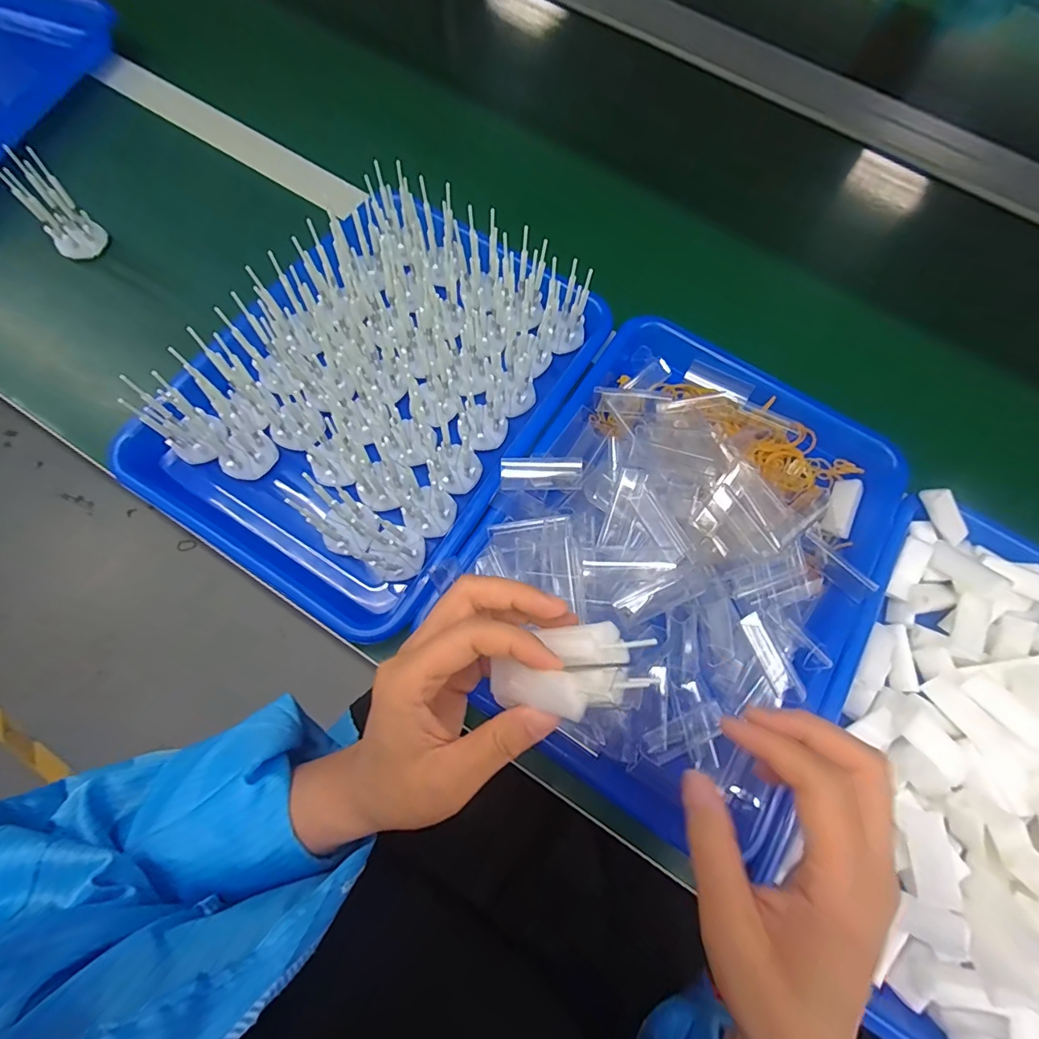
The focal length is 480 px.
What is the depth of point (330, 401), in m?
0.320
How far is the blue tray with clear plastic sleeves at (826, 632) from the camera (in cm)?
33.5
